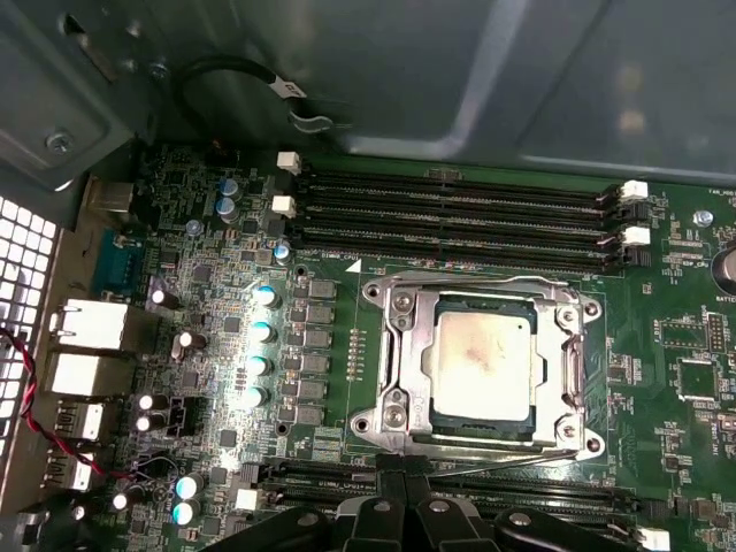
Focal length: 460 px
Q: I'm trying to tell which is farther from the camera, the point at (x=46, y=129) or the green motherboard at pixel (x=220, y=334).
[a] the green motherboard at pixel (x=220, y=334) [b] the point at (x=46, y=129)
A: [a] the green motherboard at pixel (x=220, y=334)
Q: Along the viewing direction, how far away is the point at (x=31, y=37)?
[a] 9.3 inches [b] 4.5 inches
A: [b] 4.5 inches
Q: Straight-line distance, the point at (x=582, y=73) to the green motherboard at pixel (x=220, y=334)?
[a] 3.4 inches [b] 6.6 inches [c] 1.7 inches [d] 12.9 inches
A: [b] 6.6 inches
Q: camera to the point at (x=136, y=495) distance pls
[a] 25.2 inches [b] 3.6 inches [c] 6.9 inches [d] 13.2 inches
A: [c] 6.9 inches
Q: For this image, determine the depth of the point at (x=330, y=83).
[a] 0.8 inches [b] 6.7 inches [c] 3.2 inches [d] 1.6 inches
A: [b] 6.7 inches
Q: Under 4 inches from the camera, the point at (x=582, y=73)?
[a] No [b] Yes
A: [a] No
Q: Let me know the depth of the point at (x=85, y=269).
[a] 7.0 inches [b] 11.9 inches
A: [a] 7.0 inches
Q: What is the distance between the camera and the point at (x=29, y=434)?
[a] 4.1 inches [b] 6.1 inches
A: [b] 6.1 inches
